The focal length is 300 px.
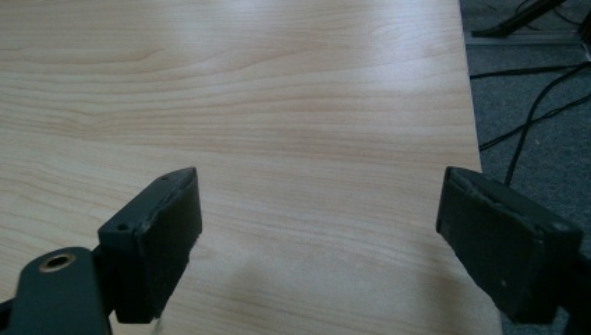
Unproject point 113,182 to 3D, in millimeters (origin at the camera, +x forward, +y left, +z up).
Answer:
(149, 90, -7)

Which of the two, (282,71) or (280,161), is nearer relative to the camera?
(280,161)

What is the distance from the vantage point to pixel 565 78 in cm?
105.6

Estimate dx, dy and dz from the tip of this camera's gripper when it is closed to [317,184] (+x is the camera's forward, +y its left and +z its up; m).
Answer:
(0.019, -0.001, -0.001)

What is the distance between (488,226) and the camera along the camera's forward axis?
73 mm

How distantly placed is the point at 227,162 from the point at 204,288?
0.06m

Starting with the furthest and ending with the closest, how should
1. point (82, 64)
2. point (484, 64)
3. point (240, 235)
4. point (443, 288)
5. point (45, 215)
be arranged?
point (484, 64), point (82, 64), point (45, 215), point (240, 235), point (443, 288)

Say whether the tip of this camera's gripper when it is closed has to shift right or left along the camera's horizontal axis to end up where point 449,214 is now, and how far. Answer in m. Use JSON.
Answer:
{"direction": "right", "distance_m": 0.036}

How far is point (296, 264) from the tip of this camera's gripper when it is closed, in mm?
31

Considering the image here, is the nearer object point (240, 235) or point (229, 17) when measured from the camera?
point (240, 235)

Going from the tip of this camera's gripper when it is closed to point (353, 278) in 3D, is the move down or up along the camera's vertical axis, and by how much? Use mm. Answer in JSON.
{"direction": "down", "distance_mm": 33}

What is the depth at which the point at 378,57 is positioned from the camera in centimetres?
17.5

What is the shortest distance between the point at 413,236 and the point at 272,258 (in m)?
0.05

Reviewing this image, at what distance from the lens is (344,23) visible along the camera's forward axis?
201 millimetres

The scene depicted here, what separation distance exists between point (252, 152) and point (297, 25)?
11.0 cm

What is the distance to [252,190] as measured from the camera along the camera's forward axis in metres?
0.14

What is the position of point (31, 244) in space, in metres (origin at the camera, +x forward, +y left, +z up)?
(0.135, 0.118, -0.035)

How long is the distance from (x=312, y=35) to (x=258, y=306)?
0.17 m

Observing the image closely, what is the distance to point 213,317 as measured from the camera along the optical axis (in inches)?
4.18

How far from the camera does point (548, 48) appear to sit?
1.15 meters

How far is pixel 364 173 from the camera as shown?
131 mm

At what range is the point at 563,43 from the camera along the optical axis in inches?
45.48

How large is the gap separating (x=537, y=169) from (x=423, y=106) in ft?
3.24

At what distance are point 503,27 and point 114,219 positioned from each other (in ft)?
5.13

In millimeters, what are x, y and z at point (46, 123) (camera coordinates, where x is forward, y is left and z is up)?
(186, 153, 27)

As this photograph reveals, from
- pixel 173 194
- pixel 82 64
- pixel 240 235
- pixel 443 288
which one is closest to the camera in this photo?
pixel 173 194

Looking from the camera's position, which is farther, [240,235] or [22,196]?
[22,196]
